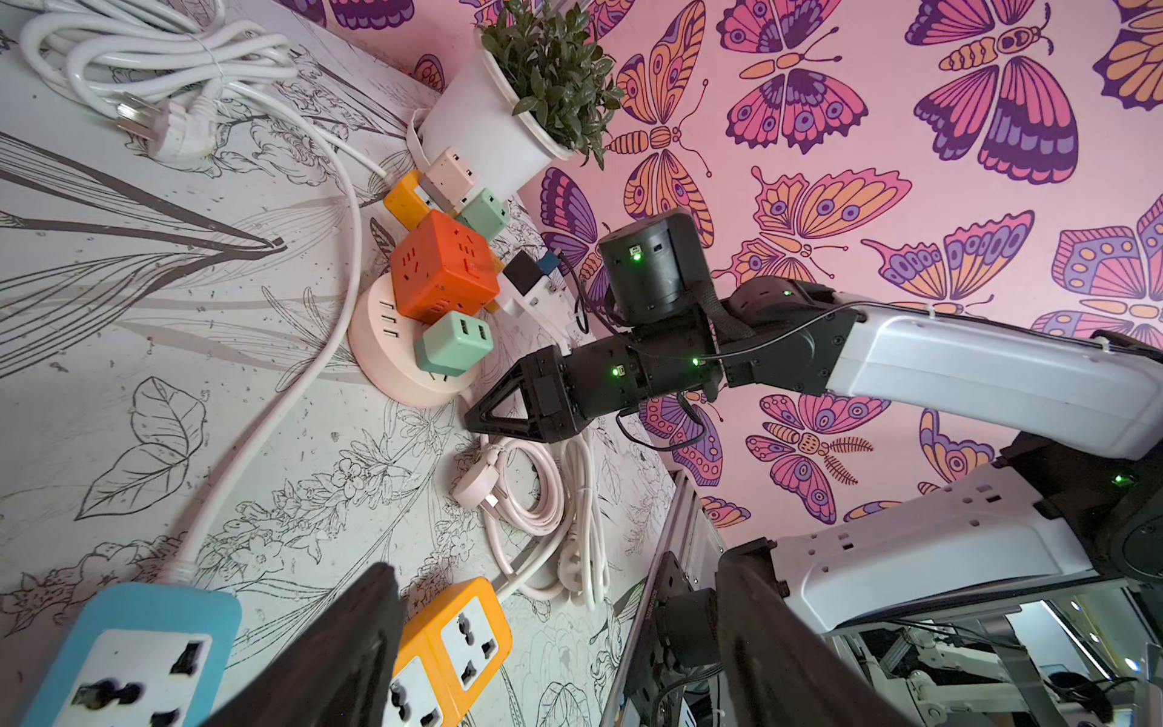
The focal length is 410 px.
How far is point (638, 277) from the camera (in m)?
0.253
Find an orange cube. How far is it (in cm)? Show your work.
Pixel: (442, 261)
Edge pixels: (392, 276), (490, 254)
Apparent size = sqrt((490 - 392)**2 + (276 - 254)**2) = 100 px
Physical size ~ 7.9 cm
Distance = focal length * physical size / apparent size = 410 * 7.9 / 100 = 32.4 cm
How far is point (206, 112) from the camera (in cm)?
26.5
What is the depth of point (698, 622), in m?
0.404
